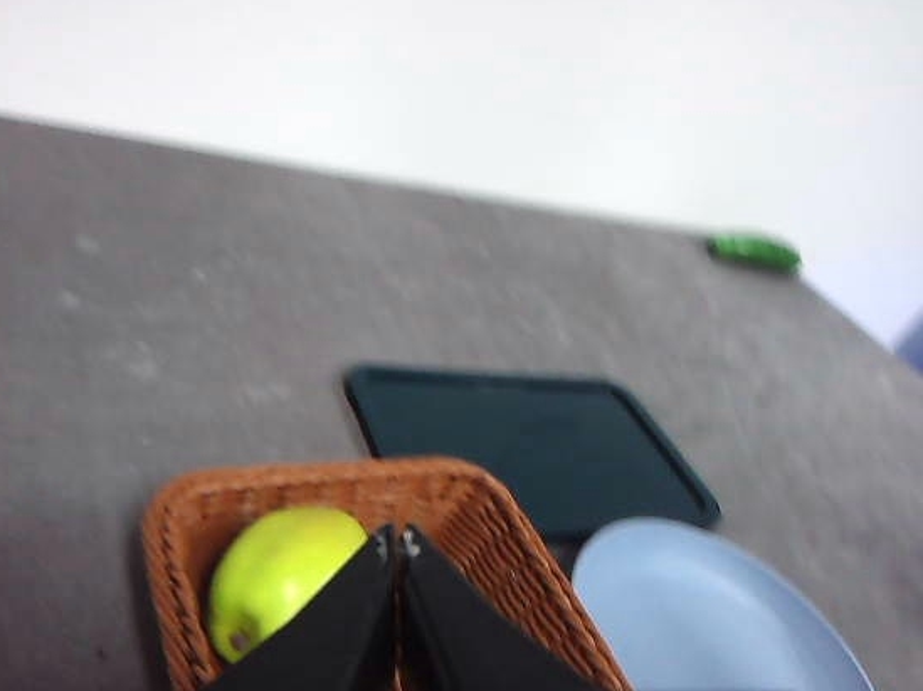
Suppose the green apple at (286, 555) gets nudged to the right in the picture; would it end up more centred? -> Yes.
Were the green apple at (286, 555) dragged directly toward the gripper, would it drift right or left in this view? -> Right.
